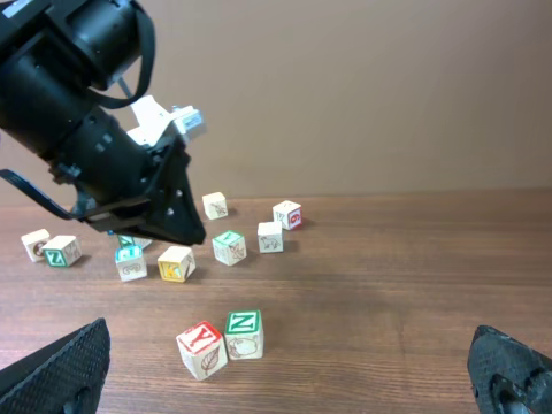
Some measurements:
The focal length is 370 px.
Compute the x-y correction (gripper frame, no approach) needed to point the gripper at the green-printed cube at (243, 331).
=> Left 4.1 cm, down 16.1 cm
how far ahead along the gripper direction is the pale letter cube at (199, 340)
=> Roughly 16.7 cm
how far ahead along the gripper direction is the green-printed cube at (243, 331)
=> Roughly 17.6 cm
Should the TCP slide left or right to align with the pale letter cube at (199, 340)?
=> Left
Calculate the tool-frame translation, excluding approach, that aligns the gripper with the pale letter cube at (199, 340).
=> Left 7.7 cm, down 16.3 cm
